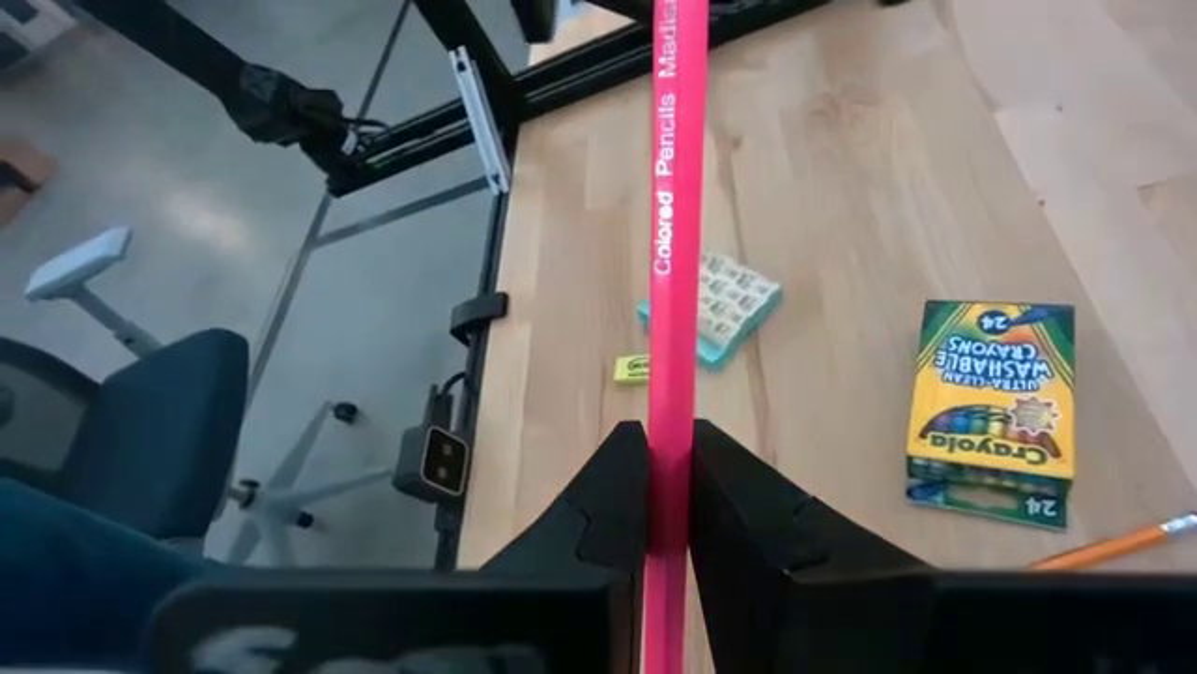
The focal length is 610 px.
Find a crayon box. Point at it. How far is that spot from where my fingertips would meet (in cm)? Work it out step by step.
Where the fingertips would meet: at (659, 444), depth ≈ 10.9 cm
Crayon box: at (992, 439), depth ≈ 30.2 cm
Ahead = object depth − fingertip depth = 30.2 − 10.9 = 19.3 cm
Right of the fingertips ≈ 18.7 cm
Down from the fingertips ≈ 3.1 cm
Total distance = √(ahead² + right² + down²) = √(19.3² + 18.7² + 3.1²) = 27.1 cm
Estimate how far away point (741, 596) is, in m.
0.070
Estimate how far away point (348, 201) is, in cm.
252.8
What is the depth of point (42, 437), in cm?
131.5
